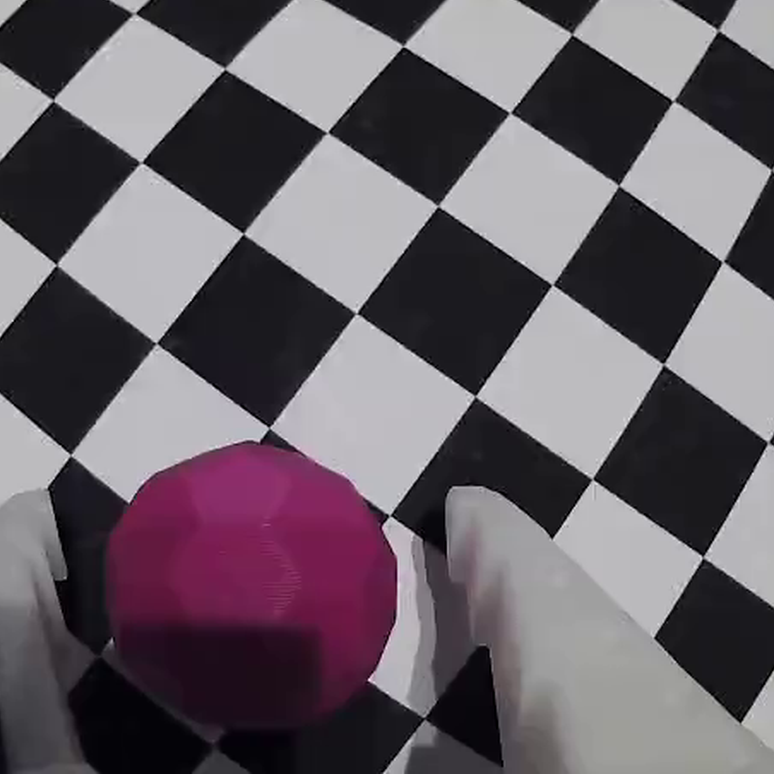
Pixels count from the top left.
1. Width across the pink ball, please. In centimeters, please. Roughly is fine. Answer in a sentence.
Measured across, the pink ball comes to 3 cm.
